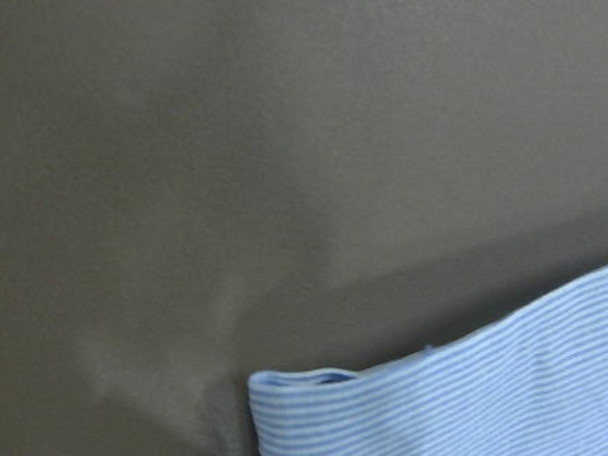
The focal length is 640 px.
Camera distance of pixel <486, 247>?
About 19.7 centimetres from the camera.
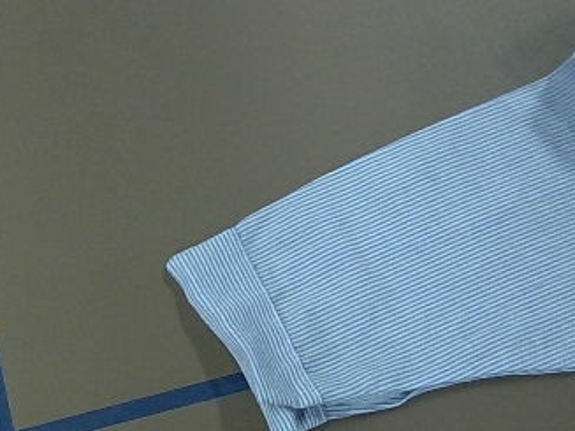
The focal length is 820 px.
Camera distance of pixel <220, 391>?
About 42.7 centimetres from the camera.
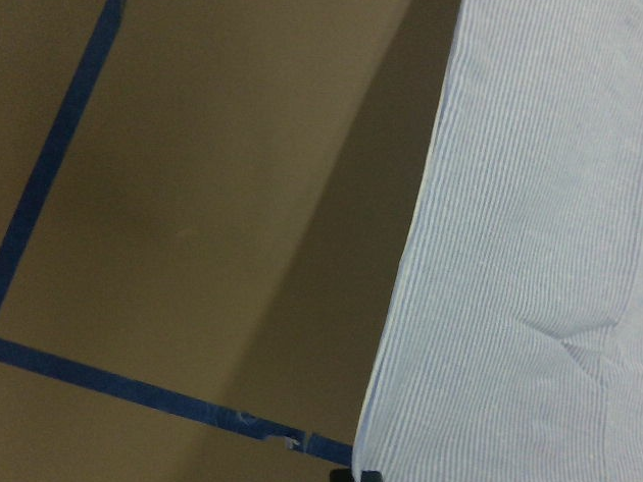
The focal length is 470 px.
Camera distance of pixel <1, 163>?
About 20.9 centimetres from the camera.
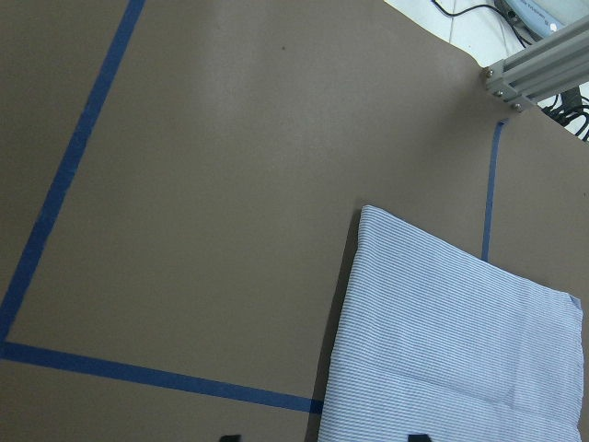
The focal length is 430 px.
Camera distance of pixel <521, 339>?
About 45.5 centimetres from the camera.
